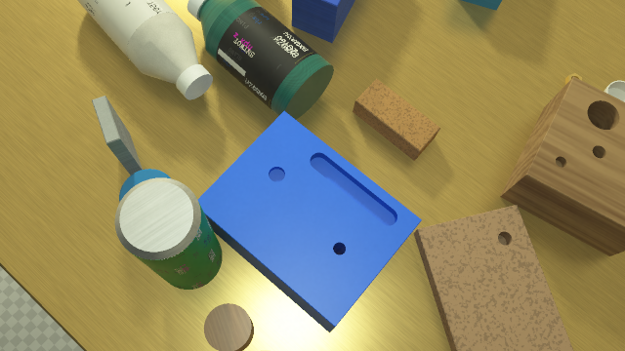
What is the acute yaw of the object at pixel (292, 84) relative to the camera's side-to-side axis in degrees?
Roughly 43 degrees.
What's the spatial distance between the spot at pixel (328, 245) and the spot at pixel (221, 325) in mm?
Roughly 100 mm.
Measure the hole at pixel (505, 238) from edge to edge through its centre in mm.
Roughly 12 mm.
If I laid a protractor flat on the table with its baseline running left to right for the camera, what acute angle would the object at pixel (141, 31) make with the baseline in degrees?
Roughly 48 degrees.
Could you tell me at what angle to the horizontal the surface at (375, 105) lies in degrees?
Roughly 0 degrees.
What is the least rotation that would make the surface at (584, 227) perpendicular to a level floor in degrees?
Roughly 0 degrees.
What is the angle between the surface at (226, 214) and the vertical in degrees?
Roughly 90 degrees.
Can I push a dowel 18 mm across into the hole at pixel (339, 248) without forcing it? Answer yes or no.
No.
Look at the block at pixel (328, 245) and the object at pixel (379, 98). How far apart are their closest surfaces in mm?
Roughly 61 mm.
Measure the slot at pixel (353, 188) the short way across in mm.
Roughly 15 mm.
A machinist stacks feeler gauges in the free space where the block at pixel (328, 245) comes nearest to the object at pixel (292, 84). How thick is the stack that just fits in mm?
Roughly 5 mm.
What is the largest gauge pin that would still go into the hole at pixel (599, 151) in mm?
Roughly 11 mm.
